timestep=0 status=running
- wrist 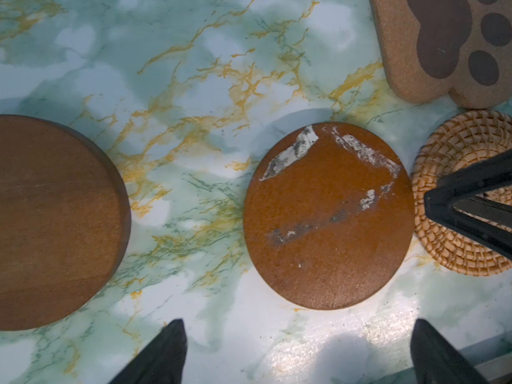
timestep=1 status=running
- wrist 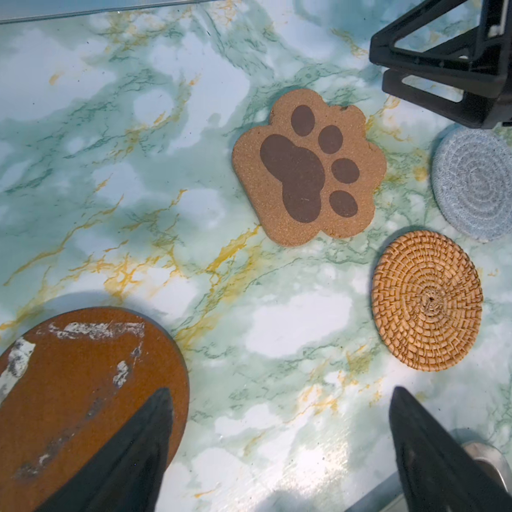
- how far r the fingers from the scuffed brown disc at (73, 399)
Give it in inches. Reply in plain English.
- 5.5 inches.
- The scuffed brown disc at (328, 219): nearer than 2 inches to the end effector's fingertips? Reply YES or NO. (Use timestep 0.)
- NO.
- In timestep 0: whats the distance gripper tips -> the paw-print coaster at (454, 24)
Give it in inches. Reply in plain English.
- 7.8 inches in a straight line.
